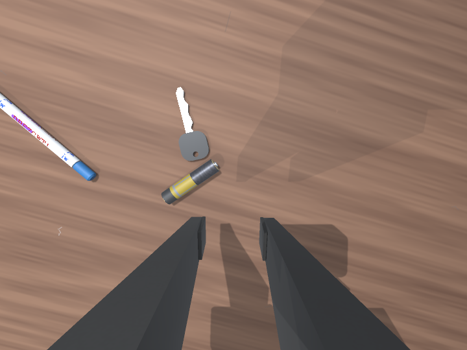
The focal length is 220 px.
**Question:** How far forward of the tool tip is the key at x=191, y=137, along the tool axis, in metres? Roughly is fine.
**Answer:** 0.05 metres

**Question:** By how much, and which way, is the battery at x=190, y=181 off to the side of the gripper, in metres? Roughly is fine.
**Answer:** left by 0.03 metres

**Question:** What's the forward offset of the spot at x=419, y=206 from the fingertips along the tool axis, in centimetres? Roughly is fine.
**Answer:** 5 centimetres

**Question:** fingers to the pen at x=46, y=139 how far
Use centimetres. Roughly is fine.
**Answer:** 14 centimetres

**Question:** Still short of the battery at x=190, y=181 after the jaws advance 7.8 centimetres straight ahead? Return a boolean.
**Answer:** false

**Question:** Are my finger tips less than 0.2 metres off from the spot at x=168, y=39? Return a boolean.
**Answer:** true

